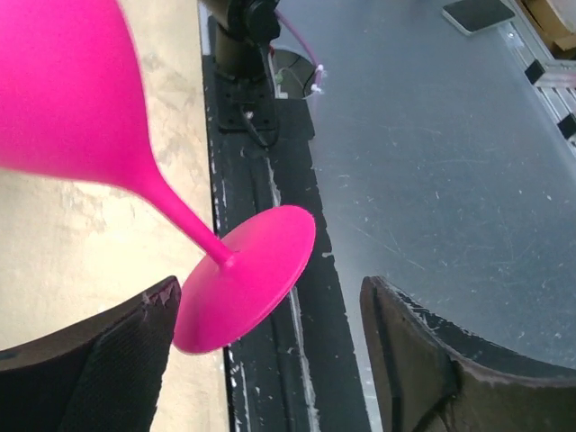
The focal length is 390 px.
> How far back from the lens is the spot at pixel x=76, y=347?
8.1 cm
> Out of the spot at pixel x=301, y=388 and the spot at pixel x=324, y=215, which is closer in?
The spot at pixel x=301, y=388
> Which one's nearer, the spot at pixel x=463, y=260 or the spot at pixel x=239, y=245?
The spot at pixel x=239, y=245
> Give me the range from the camera to the spot at pixel x=344, y=301.
36.3 cm
> Where along the depth axis is the spot at pixel x=63, y=288, counting from the camera?
32.9 cm
